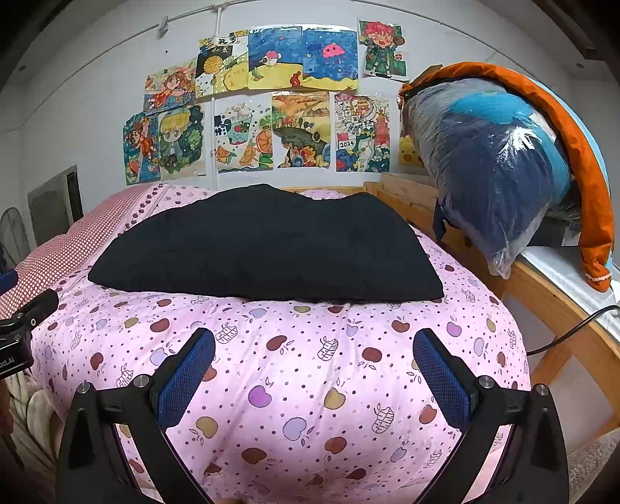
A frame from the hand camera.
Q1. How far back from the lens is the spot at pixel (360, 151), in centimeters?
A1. 98 centimetres

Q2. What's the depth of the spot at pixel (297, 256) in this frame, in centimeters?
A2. 26 centimetres

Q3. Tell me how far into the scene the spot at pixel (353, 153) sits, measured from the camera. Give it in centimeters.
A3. 98 centimetres

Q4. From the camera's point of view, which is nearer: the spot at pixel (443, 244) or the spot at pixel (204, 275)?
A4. the spot at pixel (204, 275)

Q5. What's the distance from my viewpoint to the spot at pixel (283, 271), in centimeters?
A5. 26 centimetres

